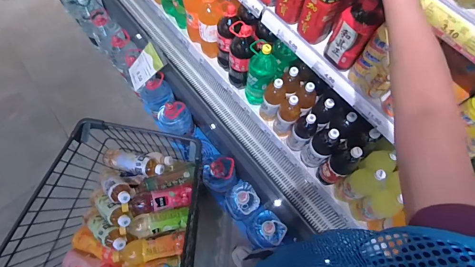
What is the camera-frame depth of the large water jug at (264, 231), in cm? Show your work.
Edges: (252, 216), (279, 245)
Real size parallel to the image plane: about 17.3 cm
Size in the image = sqrt((279 - 252)^2 + (245 - 216)^2) = 40 px
Focal length: about 280 px
Depth = focal length * real size / size in the image = 280 * 17.3 / 40 = 121.1 cm
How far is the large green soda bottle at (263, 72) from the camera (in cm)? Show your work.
Edges: (263, 39), (255, 105)
Real size parallel to the image plane: about 25.5 cm
Size in the image = sqrt((263 - 255)^2 + (105 - 39)^2) = 66 px
Depth = focal length * real size / size in the image = 280 * 25.5 / 66 = 108.2 cm
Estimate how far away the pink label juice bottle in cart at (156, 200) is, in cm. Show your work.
Edges: (128, 206), (192, 193)
Real size parallel to the image plane: about 19.5 cm
Size in the image = sqrt((192 - 128)^2 + (206 - 193)^2) = 65 px
Depth = focal length * real size / size in the image = 280 * 19.5 / 65 = 84.0 cm
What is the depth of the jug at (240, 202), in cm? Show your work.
Edges: (228, 211), (253, 188)
Real size parallel to the image plane: about 15.9 cm
Size in the image = sqrt((253 - 228)^2 + (211 - 188)^2) = 34 px
Depth = focal length * real size / size in the image = 280 * 15.9 / 34 = 130.9 cm
